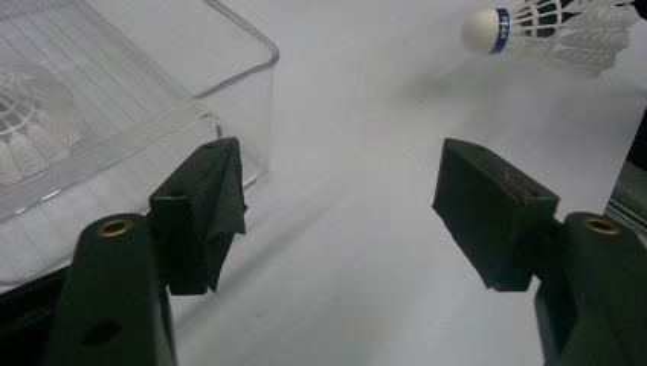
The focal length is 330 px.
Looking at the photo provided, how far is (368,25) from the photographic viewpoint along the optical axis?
31.5 centimetres

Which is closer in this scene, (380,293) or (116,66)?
(380,293)

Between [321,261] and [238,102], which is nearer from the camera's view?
[238,102]

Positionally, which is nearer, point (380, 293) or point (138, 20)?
point (380, 293)

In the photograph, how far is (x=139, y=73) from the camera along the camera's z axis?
0.225 m

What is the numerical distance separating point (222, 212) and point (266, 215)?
3.59 inches

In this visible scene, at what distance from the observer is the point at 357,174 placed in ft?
0.679

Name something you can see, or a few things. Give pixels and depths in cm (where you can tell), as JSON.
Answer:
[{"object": "held shuttlecock", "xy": [556, 29], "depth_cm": 18.8}, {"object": "clear plastic box", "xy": [255, 69]}]

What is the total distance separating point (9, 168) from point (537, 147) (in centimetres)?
33.7

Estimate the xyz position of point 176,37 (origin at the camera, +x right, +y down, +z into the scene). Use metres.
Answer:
(-0.114, -0.113, 0.254)

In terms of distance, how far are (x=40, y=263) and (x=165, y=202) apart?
0.403ft

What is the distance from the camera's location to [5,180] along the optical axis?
0.164 meters

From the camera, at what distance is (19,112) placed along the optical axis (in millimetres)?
183

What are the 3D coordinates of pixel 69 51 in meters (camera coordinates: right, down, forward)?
(-0.175, -0.091, 0.226)

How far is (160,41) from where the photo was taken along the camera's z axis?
9.74 inches

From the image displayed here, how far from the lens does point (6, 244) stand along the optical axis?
149mm

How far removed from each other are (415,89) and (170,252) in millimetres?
241

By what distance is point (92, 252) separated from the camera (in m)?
0.064
